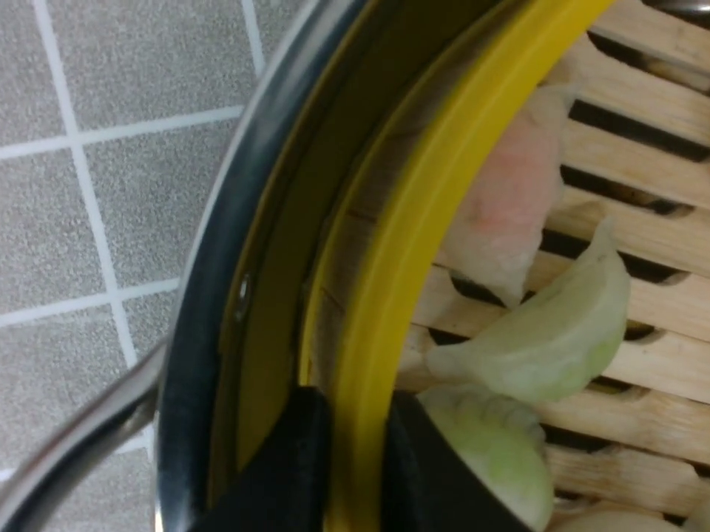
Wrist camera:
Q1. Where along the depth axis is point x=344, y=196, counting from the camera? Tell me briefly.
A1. From where the picture was taken, point x=344, y=196 is about 109 mm away.

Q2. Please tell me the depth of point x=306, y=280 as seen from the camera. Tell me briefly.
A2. The distance between the lens and point x=306, y=280 is 113 mm.

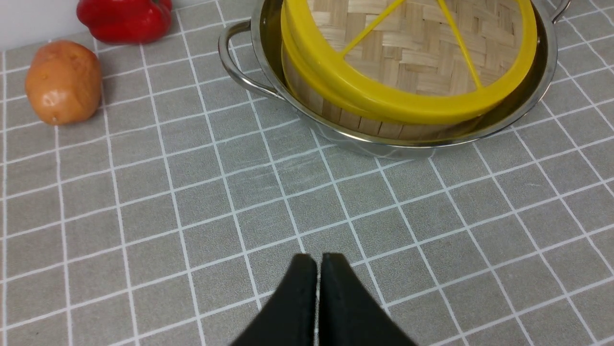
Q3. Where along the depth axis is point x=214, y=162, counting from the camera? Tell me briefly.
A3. From where the picture was taken, point x=214, y=162 is about 406 mm away.

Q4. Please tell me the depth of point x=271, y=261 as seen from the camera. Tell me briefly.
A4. The distance between the lens and point x=271, y=261 is 362 mm.

